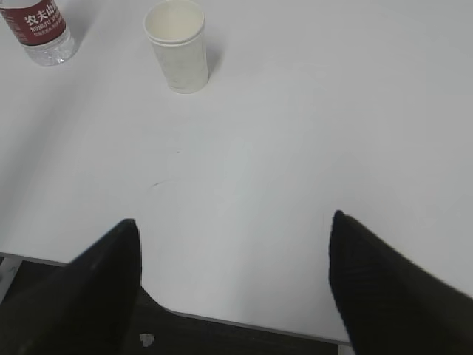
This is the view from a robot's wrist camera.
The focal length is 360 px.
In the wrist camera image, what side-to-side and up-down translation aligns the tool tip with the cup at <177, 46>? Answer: Left by 5.6 centimetres / up by 2.6 centimetres
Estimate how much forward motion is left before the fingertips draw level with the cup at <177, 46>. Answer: 30.9 centimetres
